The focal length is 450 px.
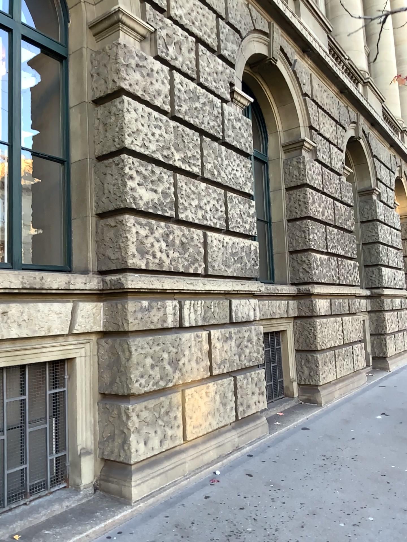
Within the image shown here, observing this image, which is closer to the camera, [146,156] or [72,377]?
[72,377]

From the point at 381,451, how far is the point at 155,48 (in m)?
4.54

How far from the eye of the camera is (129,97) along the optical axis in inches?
154

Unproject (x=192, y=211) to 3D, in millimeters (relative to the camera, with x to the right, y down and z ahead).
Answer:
(-97, -533, 4480)

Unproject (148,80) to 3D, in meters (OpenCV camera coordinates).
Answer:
(-0.50, -1.69, 4.12)

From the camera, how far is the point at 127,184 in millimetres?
3807

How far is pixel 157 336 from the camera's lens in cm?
393

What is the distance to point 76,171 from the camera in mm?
3980

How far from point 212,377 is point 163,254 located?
1.36m

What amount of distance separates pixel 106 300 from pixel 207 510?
5.91ft

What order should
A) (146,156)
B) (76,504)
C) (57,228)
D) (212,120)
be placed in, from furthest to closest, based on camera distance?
(212,120) → (57,228) → (146,156) → (76,504)

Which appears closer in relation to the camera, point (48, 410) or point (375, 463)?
point (48, 410)

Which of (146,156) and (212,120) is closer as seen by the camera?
(146,156)

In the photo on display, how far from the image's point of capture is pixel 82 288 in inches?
139

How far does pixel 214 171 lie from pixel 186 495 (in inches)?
123

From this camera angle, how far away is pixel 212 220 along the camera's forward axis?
472 centimetres

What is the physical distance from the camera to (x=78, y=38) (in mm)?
4074

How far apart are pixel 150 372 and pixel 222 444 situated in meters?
1.27

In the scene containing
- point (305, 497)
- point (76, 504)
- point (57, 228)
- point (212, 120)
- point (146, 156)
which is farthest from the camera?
point (212, 120)

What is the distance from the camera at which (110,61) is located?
12.8 feet

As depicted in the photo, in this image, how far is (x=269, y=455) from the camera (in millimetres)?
4484

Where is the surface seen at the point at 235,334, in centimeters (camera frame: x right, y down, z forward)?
(36, 76, 493)

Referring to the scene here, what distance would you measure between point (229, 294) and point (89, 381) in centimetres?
184
